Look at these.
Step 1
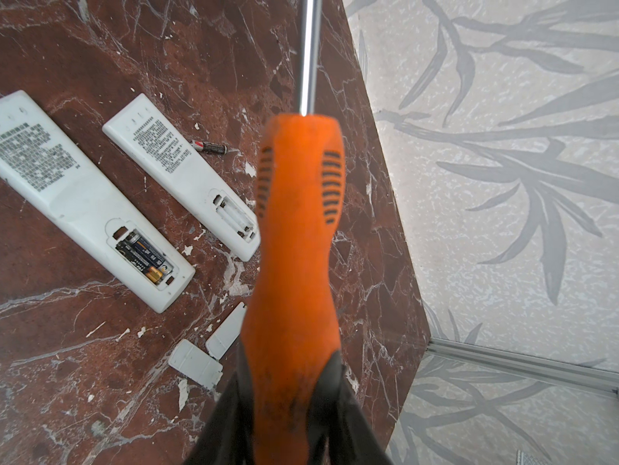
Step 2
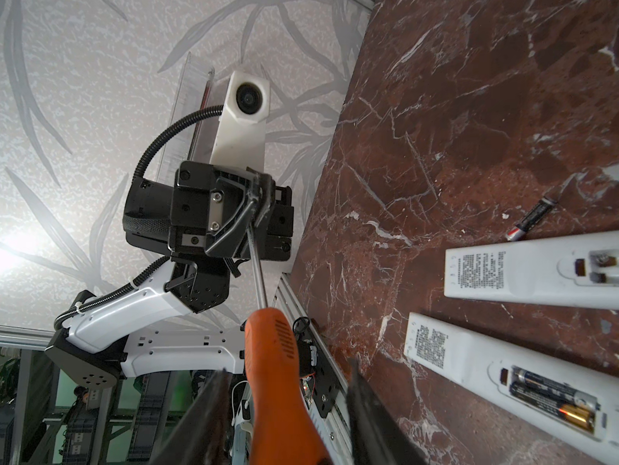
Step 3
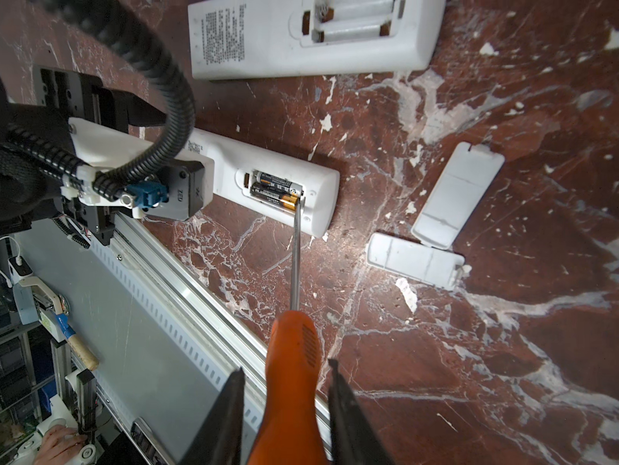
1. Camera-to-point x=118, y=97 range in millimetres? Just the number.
169
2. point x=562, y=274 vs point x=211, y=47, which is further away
point x=211, y=47
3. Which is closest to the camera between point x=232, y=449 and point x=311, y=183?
point x=232, y=449
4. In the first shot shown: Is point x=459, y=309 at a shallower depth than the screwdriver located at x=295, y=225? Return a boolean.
false
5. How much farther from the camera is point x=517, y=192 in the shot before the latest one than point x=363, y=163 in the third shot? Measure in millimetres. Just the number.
82
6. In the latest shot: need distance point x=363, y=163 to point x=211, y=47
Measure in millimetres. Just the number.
144
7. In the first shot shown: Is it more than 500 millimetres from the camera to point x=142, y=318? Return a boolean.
false
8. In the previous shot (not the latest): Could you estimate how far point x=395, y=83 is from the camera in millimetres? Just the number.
499
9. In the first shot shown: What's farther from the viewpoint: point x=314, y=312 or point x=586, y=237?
point x=586, y=237
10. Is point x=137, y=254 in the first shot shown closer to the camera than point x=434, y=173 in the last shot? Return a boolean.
false
